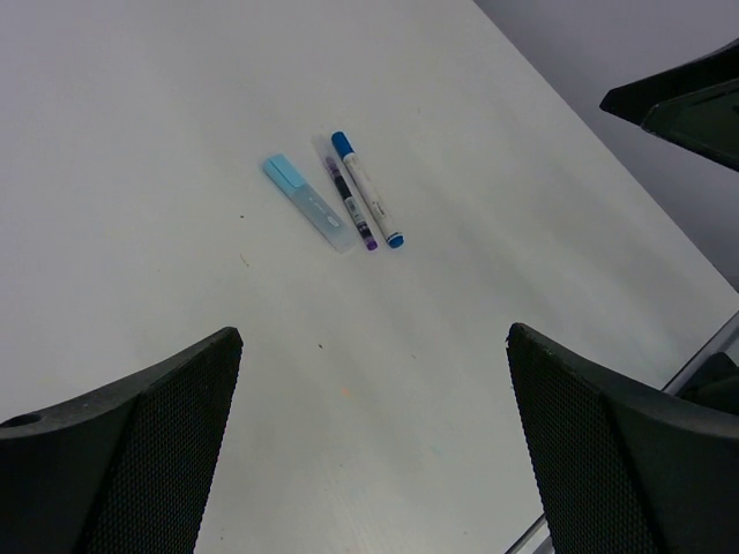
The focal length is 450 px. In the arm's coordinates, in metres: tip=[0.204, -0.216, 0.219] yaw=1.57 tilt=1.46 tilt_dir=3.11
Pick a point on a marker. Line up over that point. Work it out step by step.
Marker: pixel (390, 233)
Going straight down, the gripper lands at: (273, 459)
Offset right in the image: about 0.084 m
Offset up in the image: about 0.209 m
Image right, in the arm's axes = (cos(yaw), sin(yaw)) = (cos(1.57), sin(1.57)) = (0.001, 1.000)
Image up, in the arm's axes = (-sin(yaw), cos(yaw)) = (-1.000, 0.001)
Move = offset right * image right + offset up * image up = 0.084 * (0.001, 1.000) + 0.209 * (-1.000, 0.001) = (-0.209, 0.084) m
New position = tip + move = (0.204, -0.216) + (-0.209, 0.084) = (-0.005, -0.132) m
Distance to move = sqrt((-0.209)^2 + 0.084^2) = 0.225 m
Lined up already (within 0.02 m)? 0.225 >= 0.02, so no
